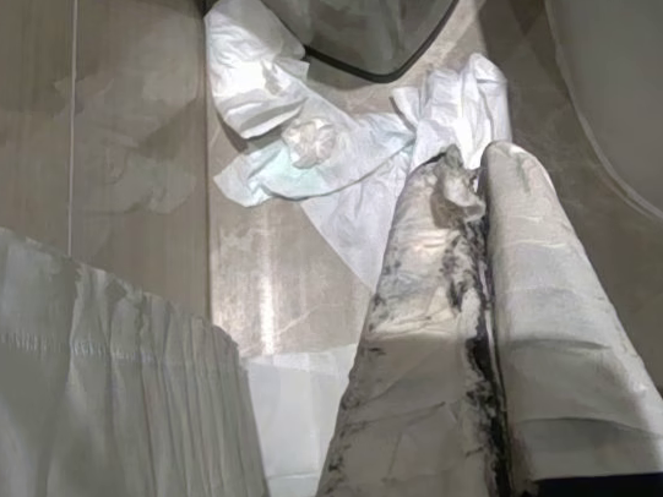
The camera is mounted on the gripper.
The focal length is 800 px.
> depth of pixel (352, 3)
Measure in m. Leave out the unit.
0.602
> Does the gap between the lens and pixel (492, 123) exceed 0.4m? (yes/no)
Yes.
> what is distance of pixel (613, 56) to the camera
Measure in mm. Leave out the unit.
586
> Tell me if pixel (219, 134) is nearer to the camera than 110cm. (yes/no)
Yes.
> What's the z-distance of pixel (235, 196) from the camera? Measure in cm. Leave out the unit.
71.7
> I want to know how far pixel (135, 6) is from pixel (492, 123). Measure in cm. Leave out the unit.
31.2
